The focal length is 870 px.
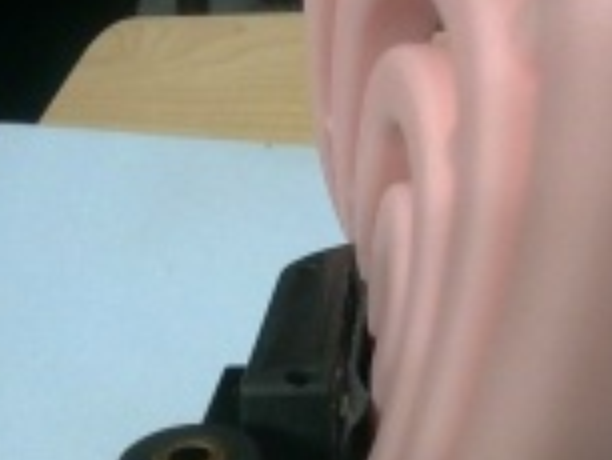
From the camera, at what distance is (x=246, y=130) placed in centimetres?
42.9

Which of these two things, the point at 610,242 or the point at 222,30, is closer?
the point at 610,242

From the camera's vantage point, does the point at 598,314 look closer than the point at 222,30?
Yes

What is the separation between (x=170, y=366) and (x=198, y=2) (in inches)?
47.78

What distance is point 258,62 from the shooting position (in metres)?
0.455

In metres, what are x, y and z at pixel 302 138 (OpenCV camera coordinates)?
(-0.001, -0.042, 0.402)

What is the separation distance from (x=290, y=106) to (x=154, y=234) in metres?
0.091

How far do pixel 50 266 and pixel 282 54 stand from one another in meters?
0.154

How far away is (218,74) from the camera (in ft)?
1.529

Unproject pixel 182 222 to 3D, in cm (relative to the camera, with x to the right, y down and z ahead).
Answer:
(-5.2, -0.3, 38.1)

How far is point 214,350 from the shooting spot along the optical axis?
1.081 feet

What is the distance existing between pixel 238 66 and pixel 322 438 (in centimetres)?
39.7

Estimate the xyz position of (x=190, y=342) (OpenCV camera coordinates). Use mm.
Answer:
(-44, 43, 338)

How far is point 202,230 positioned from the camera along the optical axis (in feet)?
1.218

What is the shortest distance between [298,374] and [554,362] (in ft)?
0.147

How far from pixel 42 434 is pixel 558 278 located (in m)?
0.336

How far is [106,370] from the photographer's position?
13.87 inches

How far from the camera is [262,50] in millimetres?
460

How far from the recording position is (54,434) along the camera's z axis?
346 millimetres

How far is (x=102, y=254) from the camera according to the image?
15.55 inches
